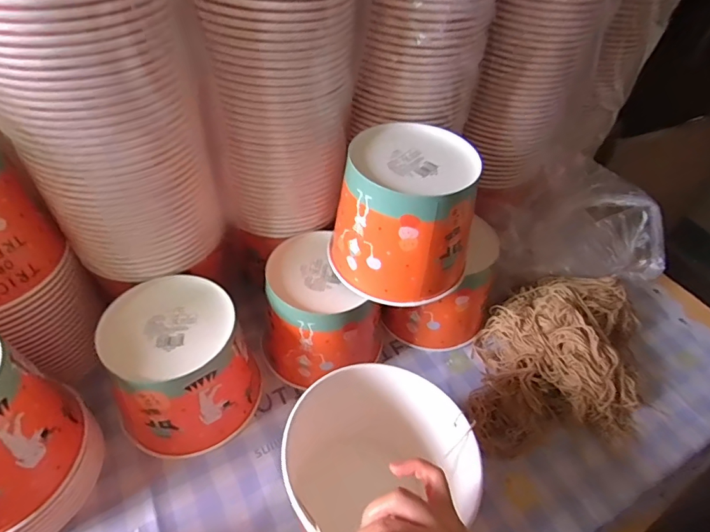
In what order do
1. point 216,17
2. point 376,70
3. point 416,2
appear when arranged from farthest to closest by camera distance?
point 376,70 → point 416,2 → point 216,17

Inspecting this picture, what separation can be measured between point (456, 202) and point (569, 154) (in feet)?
1.106

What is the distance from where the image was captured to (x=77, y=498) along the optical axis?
426 millimetres

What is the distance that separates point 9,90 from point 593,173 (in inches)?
27.55

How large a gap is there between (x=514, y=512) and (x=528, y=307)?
247 mm

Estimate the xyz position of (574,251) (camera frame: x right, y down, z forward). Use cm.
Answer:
(33.1, -2.2, 66.8)

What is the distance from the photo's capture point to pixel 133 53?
0.334 metres

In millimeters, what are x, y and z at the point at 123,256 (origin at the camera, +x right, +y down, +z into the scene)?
(-245, -10, 470)

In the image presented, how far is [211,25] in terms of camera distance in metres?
0.373

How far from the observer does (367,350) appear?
0.559m

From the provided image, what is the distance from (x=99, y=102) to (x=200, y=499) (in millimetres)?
387

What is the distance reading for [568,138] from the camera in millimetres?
626

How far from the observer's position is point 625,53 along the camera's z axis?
0.625 m

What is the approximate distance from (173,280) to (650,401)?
62.3cm

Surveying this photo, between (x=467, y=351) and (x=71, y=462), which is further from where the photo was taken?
(x=467, y=351)

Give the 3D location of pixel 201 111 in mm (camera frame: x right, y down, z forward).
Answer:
(-151, -152, 437)

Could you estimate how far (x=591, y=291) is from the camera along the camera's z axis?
61.2 centimetres

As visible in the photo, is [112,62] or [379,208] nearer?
[112,62]

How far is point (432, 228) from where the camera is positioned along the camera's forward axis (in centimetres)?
41.5

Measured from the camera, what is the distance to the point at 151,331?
1.473 ft

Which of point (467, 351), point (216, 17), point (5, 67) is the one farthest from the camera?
point (467, 351)

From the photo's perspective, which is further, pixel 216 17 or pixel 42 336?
pixel 42 336

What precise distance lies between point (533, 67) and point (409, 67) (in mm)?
178
